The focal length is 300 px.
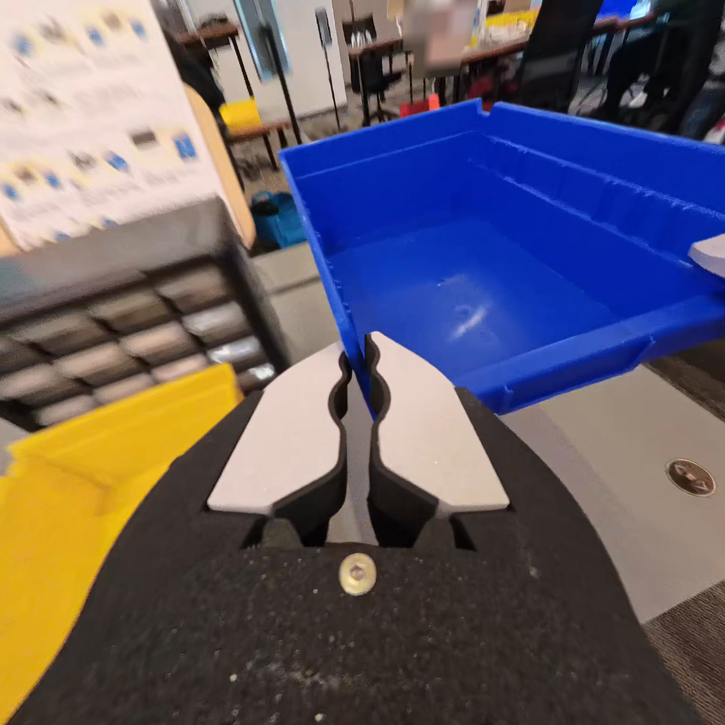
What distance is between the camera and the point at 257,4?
125.3 cm

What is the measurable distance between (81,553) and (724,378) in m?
1.68

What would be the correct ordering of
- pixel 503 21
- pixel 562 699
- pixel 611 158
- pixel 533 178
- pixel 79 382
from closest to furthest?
1. pixel 562 699
2. pixel 611 158
3. pixel 533 178
4. pixel 79 382
5. pixel 503 21

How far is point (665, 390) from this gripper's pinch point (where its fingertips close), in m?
0.39

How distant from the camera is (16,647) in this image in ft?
0.74

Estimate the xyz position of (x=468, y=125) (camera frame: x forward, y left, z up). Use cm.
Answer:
(31.0, -10.8, 24.2)

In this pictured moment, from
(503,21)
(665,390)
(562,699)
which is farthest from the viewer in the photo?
(503,21)

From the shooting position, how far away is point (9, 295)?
0.825 ft

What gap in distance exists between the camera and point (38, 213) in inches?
16.08

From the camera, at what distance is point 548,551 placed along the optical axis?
5.6 cm

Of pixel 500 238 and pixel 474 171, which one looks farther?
pixel 474 171

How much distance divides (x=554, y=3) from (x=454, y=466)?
287.5 cm

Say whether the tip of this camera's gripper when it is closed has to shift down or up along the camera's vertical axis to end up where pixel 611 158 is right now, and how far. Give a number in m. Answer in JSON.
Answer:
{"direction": "up", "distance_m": 0.124}

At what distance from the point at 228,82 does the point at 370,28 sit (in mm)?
1820

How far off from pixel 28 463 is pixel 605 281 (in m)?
0.53

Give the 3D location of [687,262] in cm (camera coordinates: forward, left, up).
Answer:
(17.3, -18.4, 5.7)

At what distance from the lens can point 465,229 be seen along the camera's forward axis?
33.0 centimetres

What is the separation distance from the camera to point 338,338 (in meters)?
0.47

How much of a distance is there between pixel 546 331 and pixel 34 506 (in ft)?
1.54

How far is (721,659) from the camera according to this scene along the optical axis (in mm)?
635

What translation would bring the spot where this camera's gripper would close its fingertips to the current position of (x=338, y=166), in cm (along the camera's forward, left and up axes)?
(16.6, 2.4, 18.9)

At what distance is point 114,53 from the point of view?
15.57 inches

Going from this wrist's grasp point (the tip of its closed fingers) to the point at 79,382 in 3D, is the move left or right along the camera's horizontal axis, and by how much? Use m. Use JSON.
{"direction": "left", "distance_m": 0.285}

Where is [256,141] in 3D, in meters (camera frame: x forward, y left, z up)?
(4.772, 1.662, 3.474)

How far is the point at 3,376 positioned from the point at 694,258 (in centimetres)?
51.9

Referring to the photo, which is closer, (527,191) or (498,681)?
(498,681)

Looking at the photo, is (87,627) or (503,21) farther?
(503,21)
